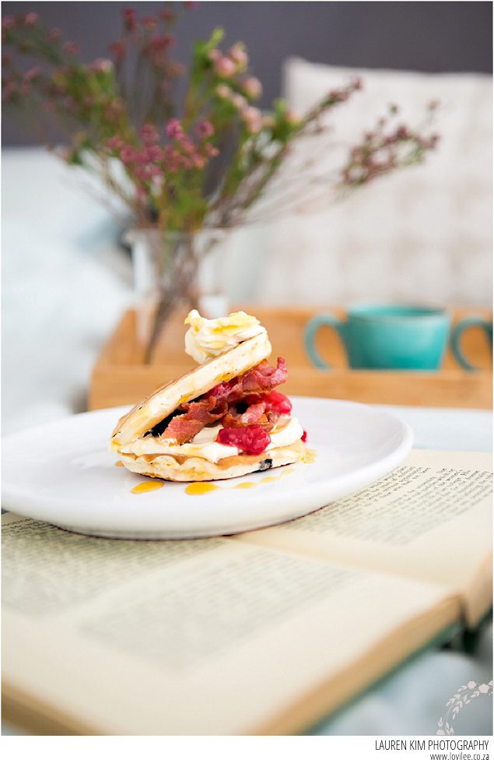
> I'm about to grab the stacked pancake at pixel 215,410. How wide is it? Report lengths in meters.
About 0.095 meters.
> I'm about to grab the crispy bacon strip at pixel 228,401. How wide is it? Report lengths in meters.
About 0.026 meters.
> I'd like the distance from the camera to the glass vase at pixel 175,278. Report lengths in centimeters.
About 109.5 centimeters.
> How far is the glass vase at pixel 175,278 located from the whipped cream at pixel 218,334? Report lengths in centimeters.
About 42.2 centimeters.
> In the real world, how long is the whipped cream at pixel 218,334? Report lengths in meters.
About 0.041 meters.
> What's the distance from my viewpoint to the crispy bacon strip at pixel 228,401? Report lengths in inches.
About 27.1 inches.
